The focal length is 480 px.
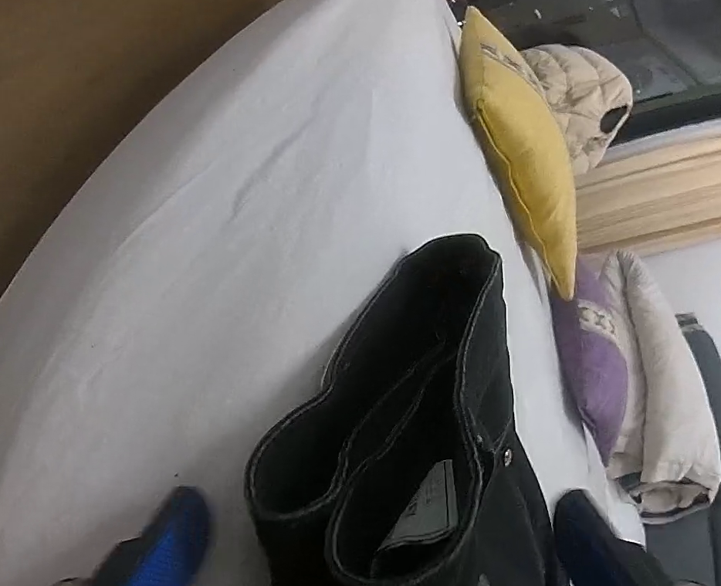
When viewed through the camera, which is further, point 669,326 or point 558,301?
point 669,326

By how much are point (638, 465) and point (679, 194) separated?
187.0 cm

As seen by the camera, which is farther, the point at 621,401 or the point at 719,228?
the point at 719,228

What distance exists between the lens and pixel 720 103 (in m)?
2.22

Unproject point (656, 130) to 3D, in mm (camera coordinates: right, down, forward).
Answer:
(1791, -1093, 2440)

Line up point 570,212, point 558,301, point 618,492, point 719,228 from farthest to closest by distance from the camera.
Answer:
point 719,228, point 618,492, point 558,301, point 570,212

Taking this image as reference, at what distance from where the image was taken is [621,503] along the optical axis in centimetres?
138.6

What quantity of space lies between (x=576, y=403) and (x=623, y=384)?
17.6 cm

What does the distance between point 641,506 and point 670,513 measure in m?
0.22

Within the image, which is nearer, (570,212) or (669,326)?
(570,212)

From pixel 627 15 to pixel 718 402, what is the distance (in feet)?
7.41

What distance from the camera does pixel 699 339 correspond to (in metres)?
2.13

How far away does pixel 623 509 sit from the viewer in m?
1.37

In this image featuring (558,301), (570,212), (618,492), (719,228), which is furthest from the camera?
(719,228)

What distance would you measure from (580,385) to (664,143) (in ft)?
7.45

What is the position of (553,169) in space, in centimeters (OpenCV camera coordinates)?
(30.1, -20.7, 70.3)

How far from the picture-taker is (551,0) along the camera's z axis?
7.305 feet

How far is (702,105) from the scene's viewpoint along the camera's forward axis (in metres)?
2.28

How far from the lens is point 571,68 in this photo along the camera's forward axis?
1938 millimetres

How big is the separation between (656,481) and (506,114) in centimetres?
138.2

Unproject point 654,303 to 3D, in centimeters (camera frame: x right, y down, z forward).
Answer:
(121.1, 0.1, 171.5)

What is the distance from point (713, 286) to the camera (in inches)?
94.86

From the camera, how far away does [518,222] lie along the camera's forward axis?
0.75 m
